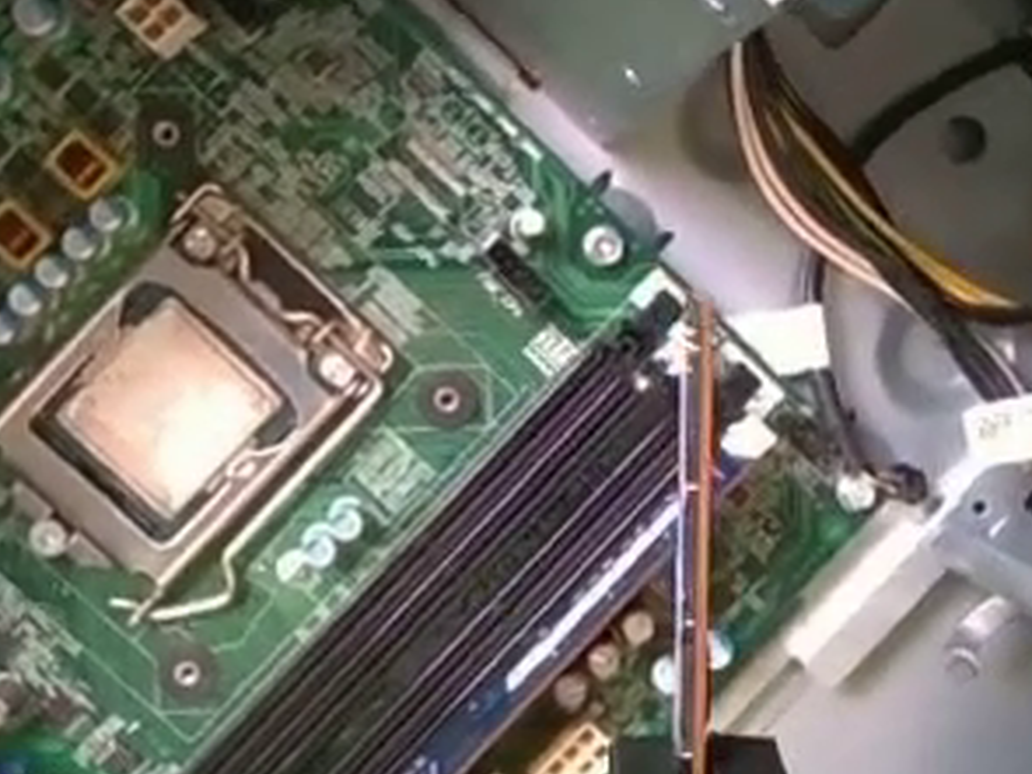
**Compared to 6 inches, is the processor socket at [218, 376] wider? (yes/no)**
No.

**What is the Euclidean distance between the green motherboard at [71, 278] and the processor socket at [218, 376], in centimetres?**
roughly 3.4 centimetres

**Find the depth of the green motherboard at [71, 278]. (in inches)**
About 10.4 inches.

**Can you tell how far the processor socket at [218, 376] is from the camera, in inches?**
It's about 10.5 inches away.

